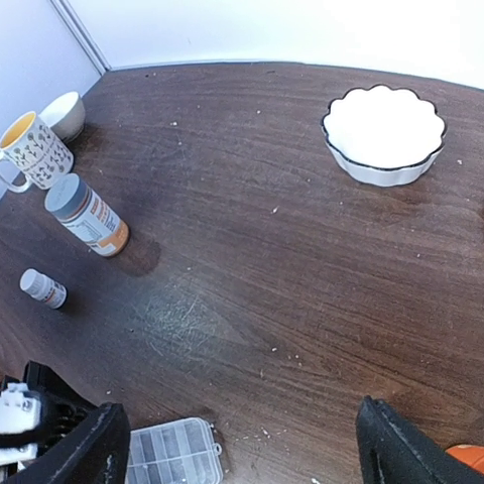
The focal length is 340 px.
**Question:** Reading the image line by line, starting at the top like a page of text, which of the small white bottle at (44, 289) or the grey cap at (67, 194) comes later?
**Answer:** the small white bottle

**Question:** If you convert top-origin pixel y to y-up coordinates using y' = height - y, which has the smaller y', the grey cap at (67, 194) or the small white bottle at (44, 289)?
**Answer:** the small white bottle

